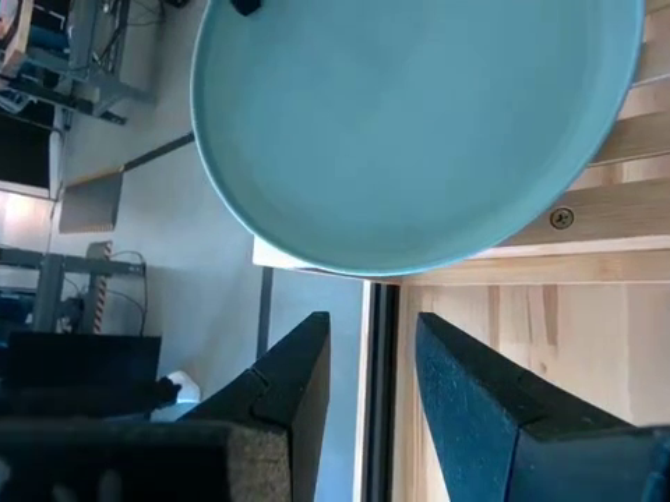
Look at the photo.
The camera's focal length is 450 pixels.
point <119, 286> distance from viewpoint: 289.6 cm.
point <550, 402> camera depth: 6.4 cm.
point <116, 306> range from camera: 286.6 cm.
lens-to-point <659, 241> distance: 15.7 cm.
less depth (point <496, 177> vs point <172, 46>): Point <496, 177>.
